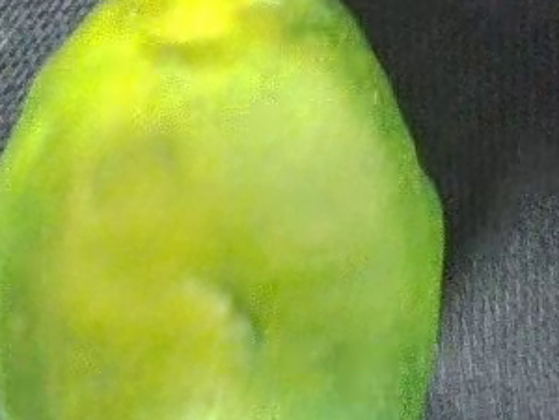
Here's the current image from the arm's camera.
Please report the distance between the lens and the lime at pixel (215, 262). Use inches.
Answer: I'd say 5 inches.
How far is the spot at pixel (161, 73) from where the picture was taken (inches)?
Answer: Looks like 5 inches.
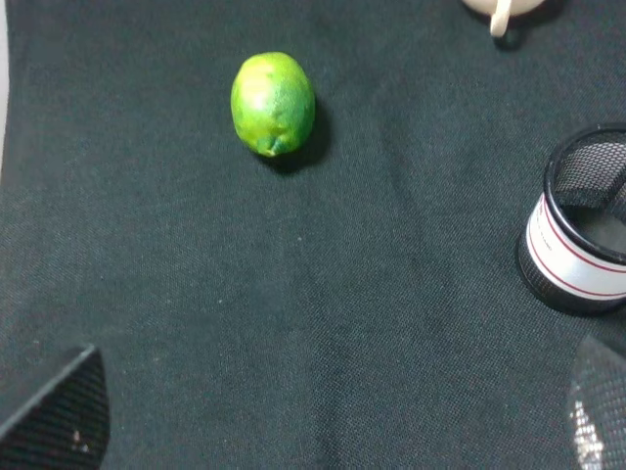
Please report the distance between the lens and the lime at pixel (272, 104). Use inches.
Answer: I'd say 17 inches.
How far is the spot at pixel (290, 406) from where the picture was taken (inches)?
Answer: Looks like 15 inches.
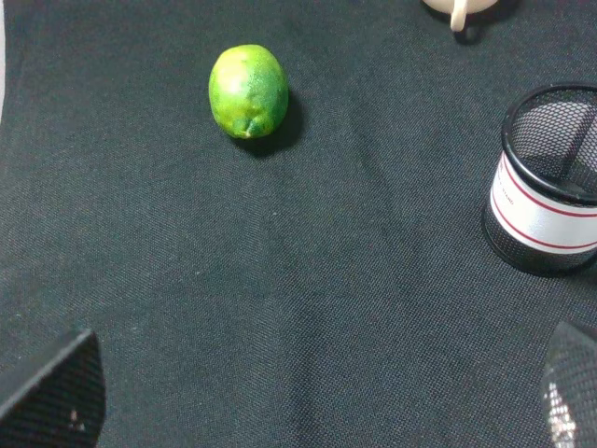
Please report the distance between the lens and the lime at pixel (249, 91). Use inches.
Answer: I'd say 17 inches.
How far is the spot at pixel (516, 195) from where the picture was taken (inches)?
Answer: Looks like 13 inches.
